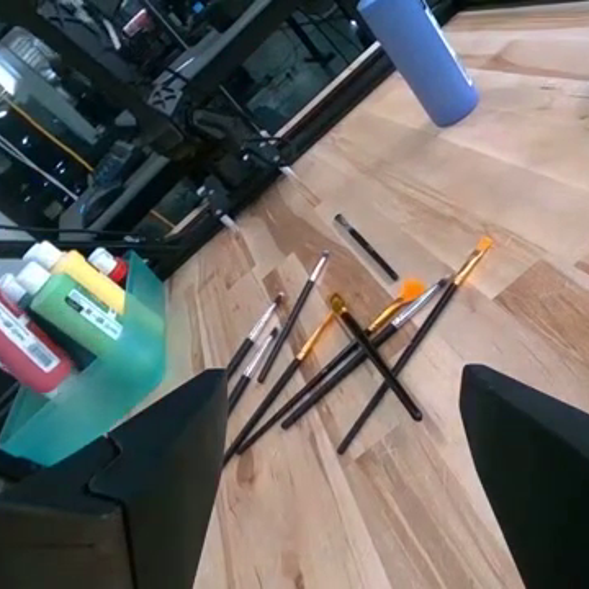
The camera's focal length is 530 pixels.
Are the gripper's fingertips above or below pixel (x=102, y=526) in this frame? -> above
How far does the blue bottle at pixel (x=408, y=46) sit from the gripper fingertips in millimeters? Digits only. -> 430
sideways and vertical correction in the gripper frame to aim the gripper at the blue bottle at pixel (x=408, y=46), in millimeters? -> right by 79, up by 96
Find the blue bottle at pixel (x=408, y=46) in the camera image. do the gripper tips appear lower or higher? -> lower
